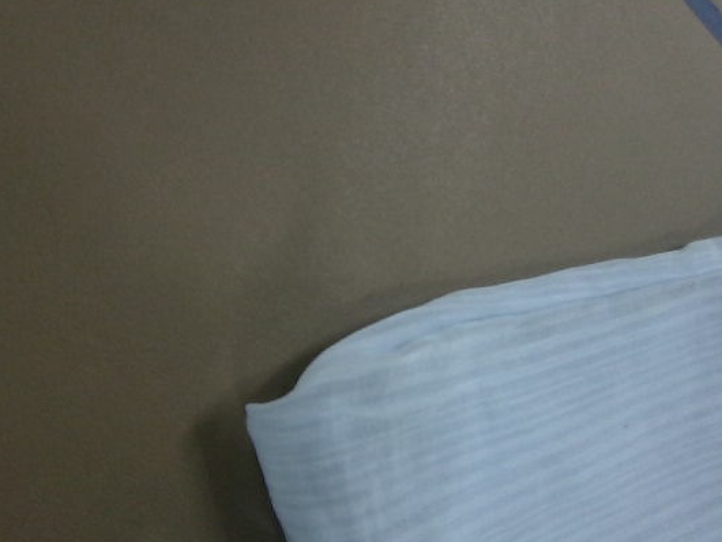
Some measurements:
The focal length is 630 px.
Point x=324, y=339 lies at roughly 15.7 cm from the camera.
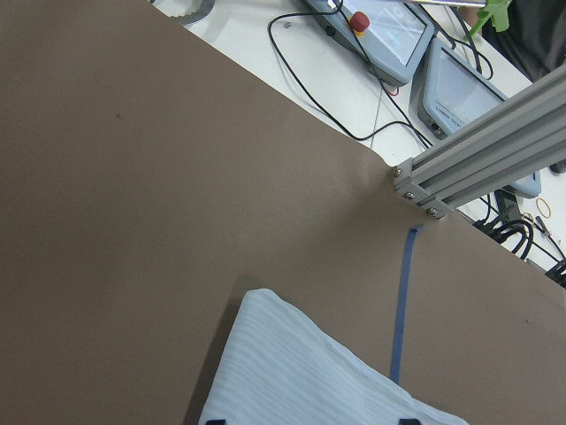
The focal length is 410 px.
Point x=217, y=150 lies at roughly 32.5 cm from the camera.
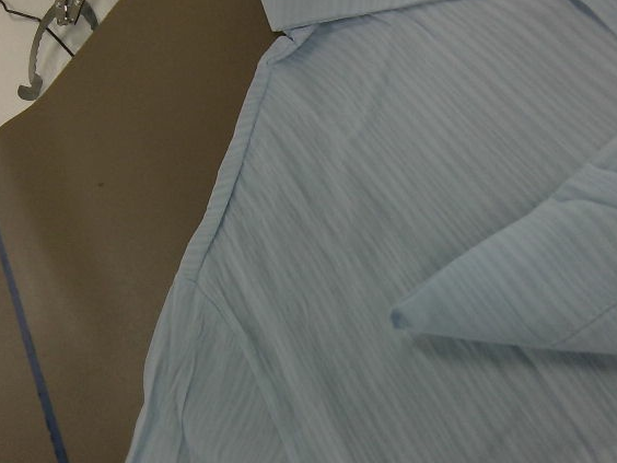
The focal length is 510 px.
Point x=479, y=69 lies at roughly 23.8 cm from the camera.
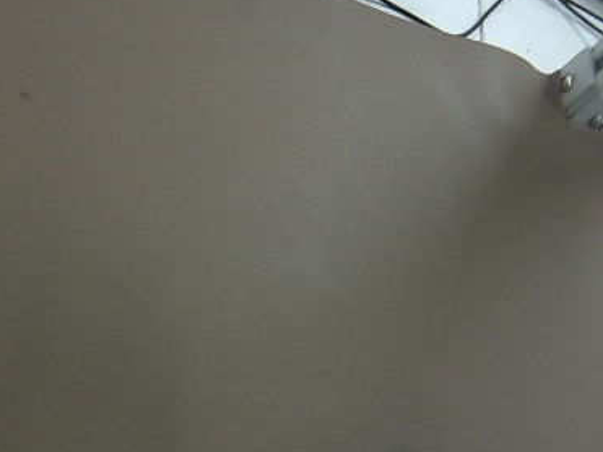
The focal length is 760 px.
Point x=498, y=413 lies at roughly 29.3 cm from the camera.
